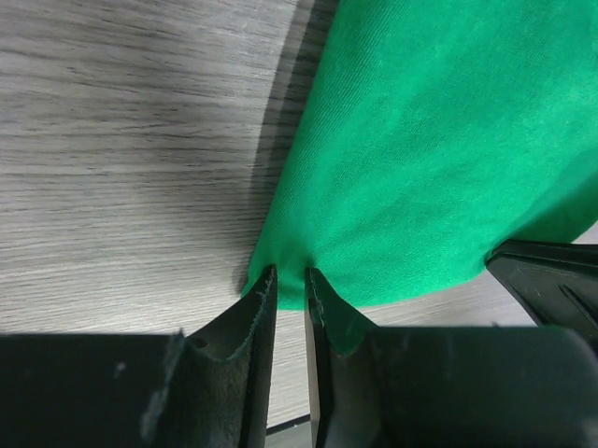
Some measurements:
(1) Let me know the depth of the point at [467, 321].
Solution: around 12.8 in
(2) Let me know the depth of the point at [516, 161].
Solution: around 6.2 in
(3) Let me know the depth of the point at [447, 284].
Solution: around 8.8 in
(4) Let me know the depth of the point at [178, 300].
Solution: around 5.5 in
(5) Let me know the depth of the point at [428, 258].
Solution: around 7.5 in
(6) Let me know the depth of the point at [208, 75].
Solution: around 3.4 in
